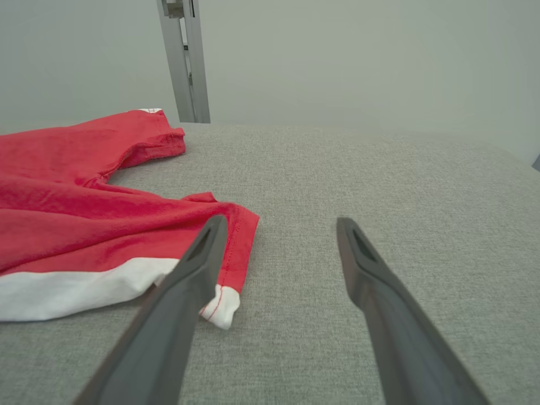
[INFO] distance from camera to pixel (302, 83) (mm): 632
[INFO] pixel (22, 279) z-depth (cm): 16
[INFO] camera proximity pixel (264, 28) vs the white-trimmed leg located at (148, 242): white-trimmed leg located at (148, 242)
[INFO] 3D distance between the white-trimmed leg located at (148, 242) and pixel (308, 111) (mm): 578
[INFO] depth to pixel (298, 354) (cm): 15
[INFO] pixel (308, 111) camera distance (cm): 67
